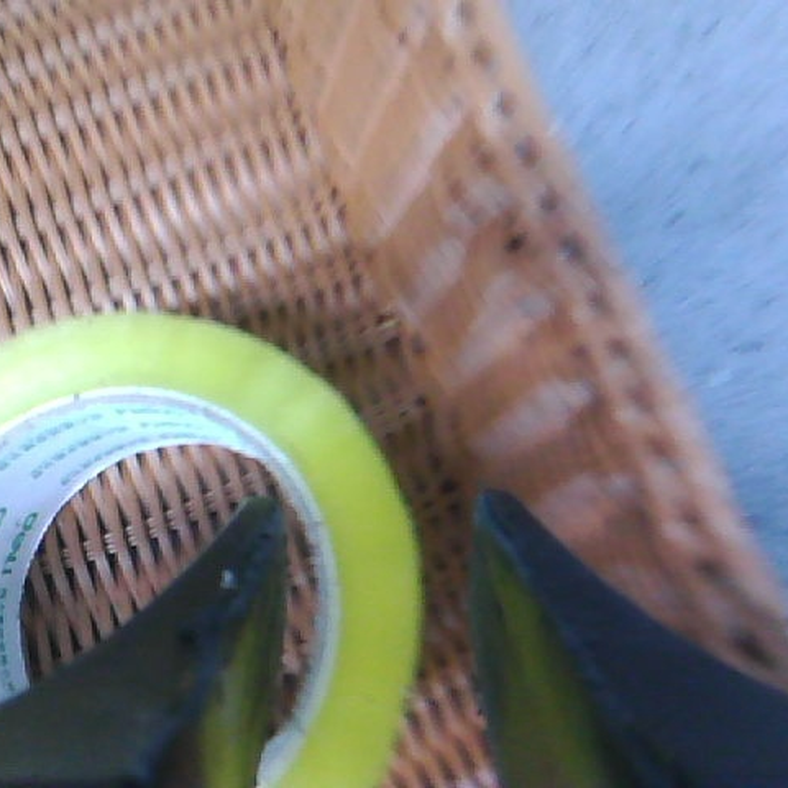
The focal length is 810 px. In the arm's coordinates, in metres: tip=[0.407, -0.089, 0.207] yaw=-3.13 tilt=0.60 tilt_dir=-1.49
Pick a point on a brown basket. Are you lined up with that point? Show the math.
Brown basket: pixel (337, 179)
Going straight down, the gripper lands at: (373, 584)
Gap right in the image ≈ -0.013 m
Gap up in the image ≈ 0.101 m
Image right, in the arm's axes = (cos(yaw), sin(yaw)) = (cos(-3.13), sin(-3.13)) = (-1.000, -0.012)
Image up, in the arm's axes = (-sin(yaw), cos(yaw)) = (0.012, -1.000)
Move = gap right * image right + gap up * image up = -0.013 * (-1.000, -0.012) + 0.101 * (0.012, -1.000) = (0.014, -0.101) m
New position = tip + move = (0.407, -0.089) + (0.014, -0.101) = (0.421, -0.190) m
Distance to move = sqrt(0.014^2 + (-0.101)^2) = 0.102 m
Lined up (within 0.02 m)? 0.102 >= 0.02, so no
